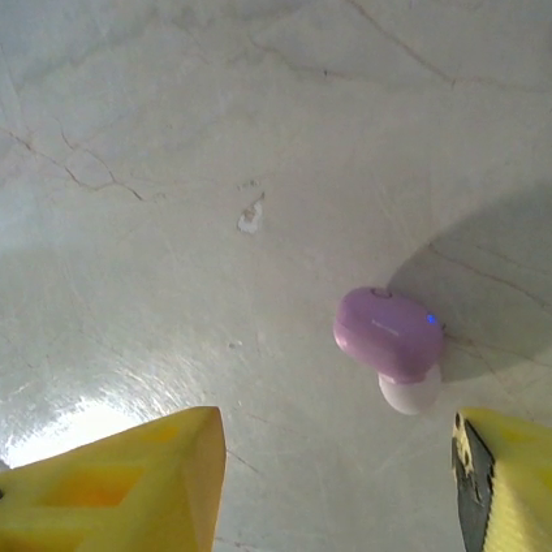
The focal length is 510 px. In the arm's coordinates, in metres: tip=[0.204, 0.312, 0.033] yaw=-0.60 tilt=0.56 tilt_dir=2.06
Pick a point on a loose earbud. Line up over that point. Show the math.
Loose earbud: pixel (389, 335)
Going straight down, the gripper lands at: (377, 393)
Offset right in the picture: about 0.005 m
Offset up in the picture: about 0.016 m
Picture right, in the arm's axes = (cos(yaw), sin(yaw)) = (cos(-0.60), sin(-0.60)) = (0.825, -0.565)
Picture up, in the arm's axes = (-sin(yaw), cos(yaw)) = (0.565, 0.825)
Move = offset right * picture right + offset up * picture up = 0.005 * (0.825, -0.565) + 0.016 * (0.565, 0.825) = (0.013, 0.010) m
New position = tip + move = (0.204, 0.312) + (0.013, 0.010) = (0.217, 0.322) m
Distance to move = sqrt(0.013^2 + 0.010^2) = 0.016 m
Already lined up (within 0.02 m)? 0.016 < 0.02, so yes
